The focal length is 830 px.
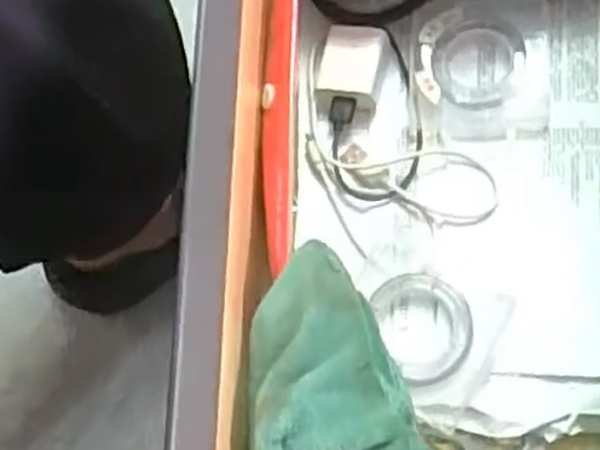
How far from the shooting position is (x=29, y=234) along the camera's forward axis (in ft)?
1.22

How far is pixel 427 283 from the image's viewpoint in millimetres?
399

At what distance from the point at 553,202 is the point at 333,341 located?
0.471 feet

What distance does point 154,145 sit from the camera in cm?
45.6

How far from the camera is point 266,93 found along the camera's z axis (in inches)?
15.79

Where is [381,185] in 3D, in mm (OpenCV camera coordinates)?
(43, -21, 428)

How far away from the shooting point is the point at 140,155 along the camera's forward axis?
1.460ft

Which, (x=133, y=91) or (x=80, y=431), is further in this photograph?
(x=80, y=431)

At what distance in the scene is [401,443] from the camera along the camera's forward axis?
0.33m

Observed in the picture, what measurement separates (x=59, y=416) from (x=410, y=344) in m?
0.37

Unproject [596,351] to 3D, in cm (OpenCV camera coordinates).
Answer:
(14.1, 6.0, 38.7)

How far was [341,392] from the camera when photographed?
336mm

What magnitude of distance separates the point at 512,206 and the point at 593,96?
74 millimetres

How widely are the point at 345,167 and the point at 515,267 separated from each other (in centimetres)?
10.1

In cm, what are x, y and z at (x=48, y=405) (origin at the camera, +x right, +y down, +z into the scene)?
(-19.3, 13.9, 68.0)

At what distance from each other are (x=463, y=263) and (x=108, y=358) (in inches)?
14.35

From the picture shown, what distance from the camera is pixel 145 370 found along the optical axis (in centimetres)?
67.7

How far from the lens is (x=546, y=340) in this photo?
1.292ft

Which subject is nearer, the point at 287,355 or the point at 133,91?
the point at 287,355

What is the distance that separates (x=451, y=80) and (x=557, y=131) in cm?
6.2

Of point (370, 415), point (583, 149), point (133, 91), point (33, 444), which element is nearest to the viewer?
point (370, 415)

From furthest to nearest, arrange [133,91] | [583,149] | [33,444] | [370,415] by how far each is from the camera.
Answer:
[33,444]
[133,91]
[583,149]
[370,415]

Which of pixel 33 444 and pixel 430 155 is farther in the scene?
pixel 33 444
